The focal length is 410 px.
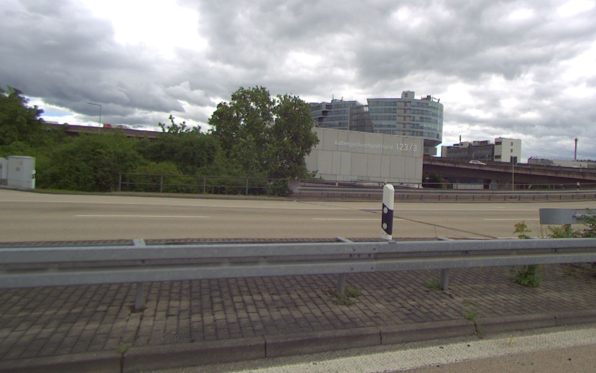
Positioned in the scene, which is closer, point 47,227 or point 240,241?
point 240,241

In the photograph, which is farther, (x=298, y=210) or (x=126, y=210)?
(x=298, y=210)

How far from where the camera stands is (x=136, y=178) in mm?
24262

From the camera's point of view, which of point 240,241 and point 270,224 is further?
point 270,224

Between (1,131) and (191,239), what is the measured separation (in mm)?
33266

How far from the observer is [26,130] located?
34.2 m

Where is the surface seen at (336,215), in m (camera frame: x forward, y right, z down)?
(12.29, 1.17, 0.85)

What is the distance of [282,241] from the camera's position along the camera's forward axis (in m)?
6.99

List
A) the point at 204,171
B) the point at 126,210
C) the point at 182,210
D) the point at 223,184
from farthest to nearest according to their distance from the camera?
the point at 204,171
the point at 223,184
the point at 182,210
the point at 126,210

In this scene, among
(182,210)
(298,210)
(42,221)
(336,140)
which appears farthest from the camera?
(336,140)

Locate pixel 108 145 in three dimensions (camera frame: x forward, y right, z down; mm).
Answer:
(25699, -11409, -2423)

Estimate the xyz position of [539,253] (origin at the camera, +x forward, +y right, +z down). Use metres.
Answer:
(4.74, 2.91, 0.78)

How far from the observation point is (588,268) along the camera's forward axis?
5.89m

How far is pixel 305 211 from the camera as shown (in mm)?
13355

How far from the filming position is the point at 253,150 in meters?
54.4

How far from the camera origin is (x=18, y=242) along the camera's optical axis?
20.6 feet

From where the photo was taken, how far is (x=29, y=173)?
25.7 metres

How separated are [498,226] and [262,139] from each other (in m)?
48.5

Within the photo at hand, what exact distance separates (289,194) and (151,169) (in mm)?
8111

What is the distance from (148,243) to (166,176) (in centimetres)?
1902

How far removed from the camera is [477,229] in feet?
32.7

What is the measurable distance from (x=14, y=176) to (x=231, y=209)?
63.3 ft

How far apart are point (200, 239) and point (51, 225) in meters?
3.70
